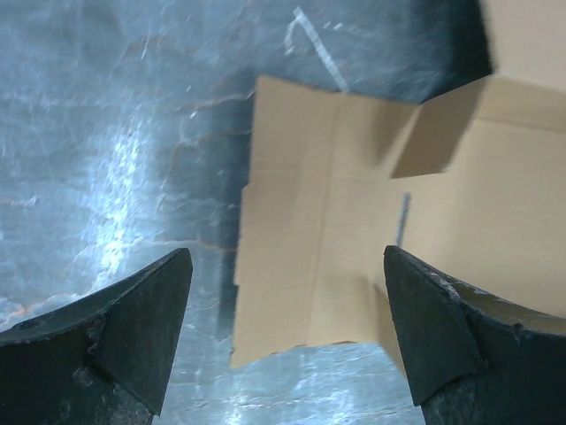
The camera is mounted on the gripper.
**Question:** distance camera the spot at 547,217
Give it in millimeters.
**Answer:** 286 millimeters

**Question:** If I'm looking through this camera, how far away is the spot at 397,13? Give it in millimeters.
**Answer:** 218 millimeters

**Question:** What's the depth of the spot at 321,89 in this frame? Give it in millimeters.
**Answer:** 216 millimeters

